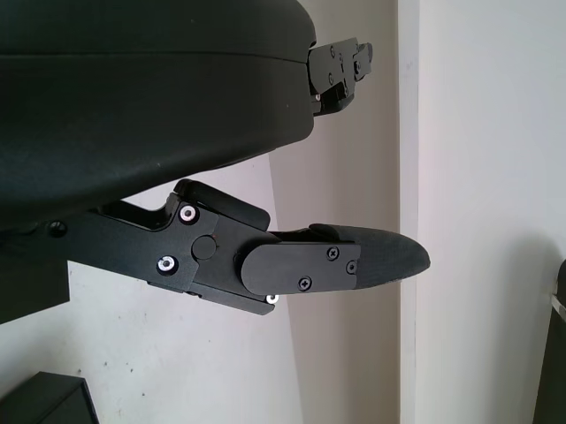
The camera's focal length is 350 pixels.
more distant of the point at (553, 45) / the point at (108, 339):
point at (553, 45)
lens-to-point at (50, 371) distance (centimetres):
23.9
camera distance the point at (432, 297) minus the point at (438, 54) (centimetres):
11.4
